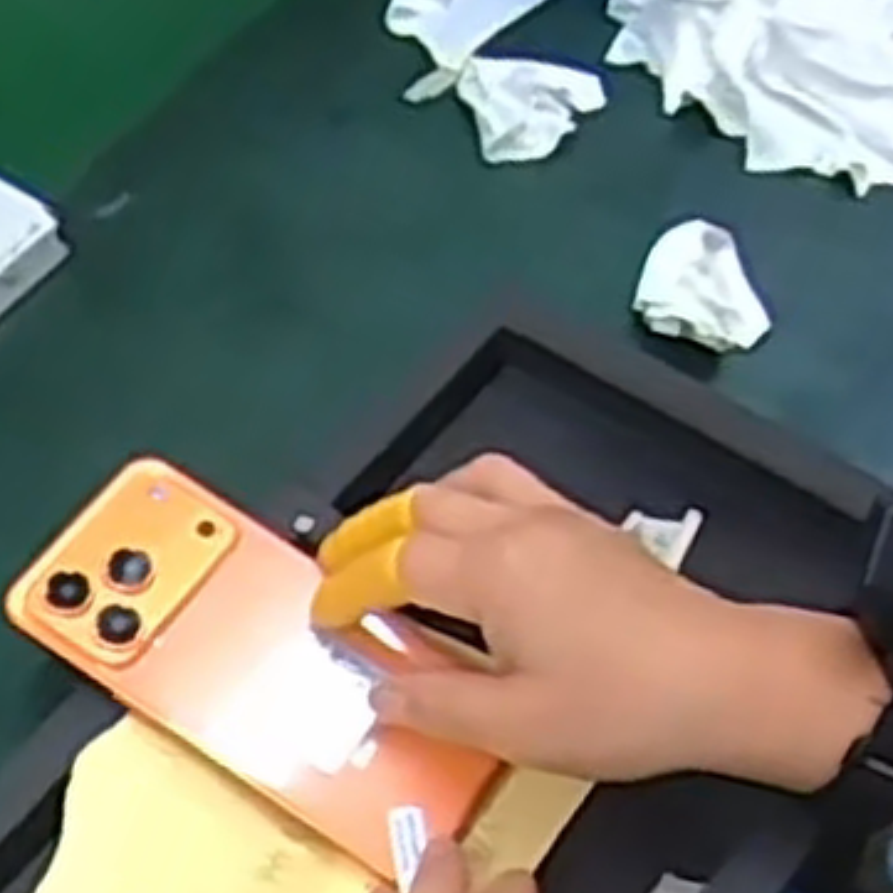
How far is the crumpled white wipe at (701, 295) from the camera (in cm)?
64.0
